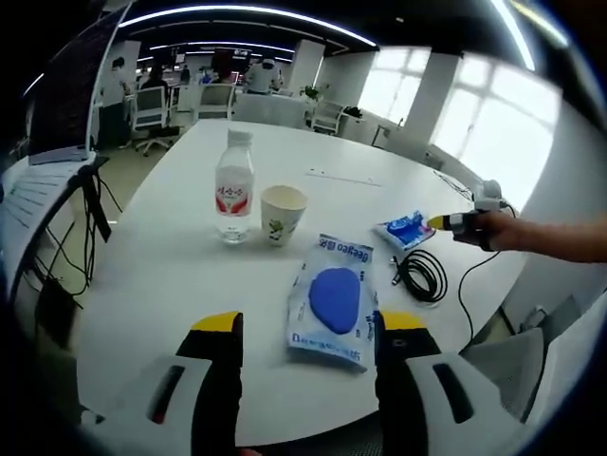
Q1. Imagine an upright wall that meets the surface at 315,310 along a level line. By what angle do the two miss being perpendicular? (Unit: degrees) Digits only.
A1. 1

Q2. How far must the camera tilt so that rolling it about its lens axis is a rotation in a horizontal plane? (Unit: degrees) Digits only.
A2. 52

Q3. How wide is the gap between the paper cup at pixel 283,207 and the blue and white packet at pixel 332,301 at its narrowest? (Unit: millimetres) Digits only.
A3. 33

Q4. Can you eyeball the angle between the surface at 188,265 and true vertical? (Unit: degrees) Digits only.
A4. 90

